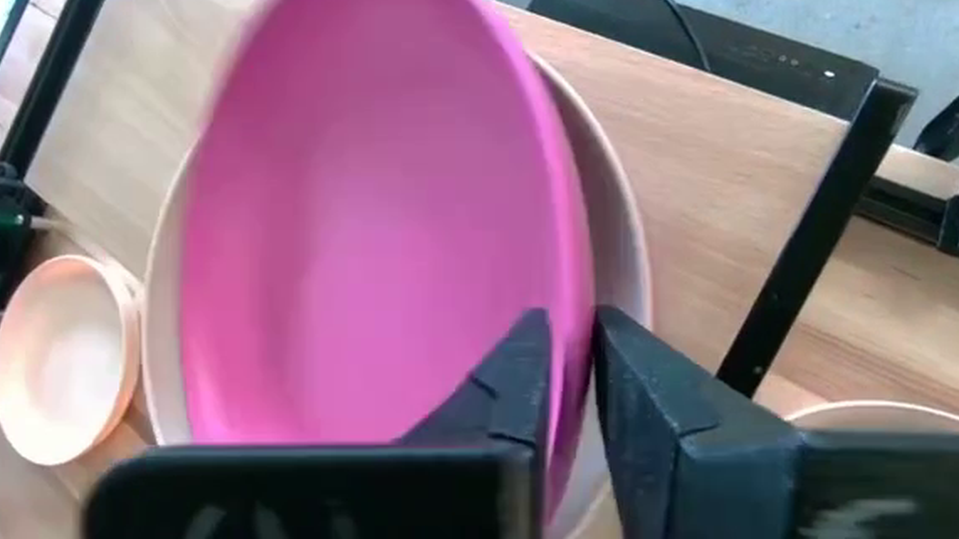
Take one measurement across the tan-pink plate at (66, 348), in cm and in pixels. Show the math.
Physical size ≈ 18.7 cm
Opposite edges: (65, 256), (65, 460)
Size in pixels = 460 − 256 = 204 px
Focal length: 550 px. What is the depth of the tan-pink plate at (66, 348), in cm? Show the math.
Distance = focal length × physical size / size in pixels = 550 × 18.7 / 204 = 50.4 cm
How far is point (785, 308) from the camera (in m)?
0.145
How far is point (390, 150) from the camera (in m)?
0.163
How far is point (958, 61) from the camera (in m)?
0.985
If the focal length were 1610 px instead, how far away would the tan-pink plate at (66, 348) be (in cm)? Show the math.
Distance = focal length × physical size / size in pixels = 1610 × 18.7 / 204 = 147.6 cm
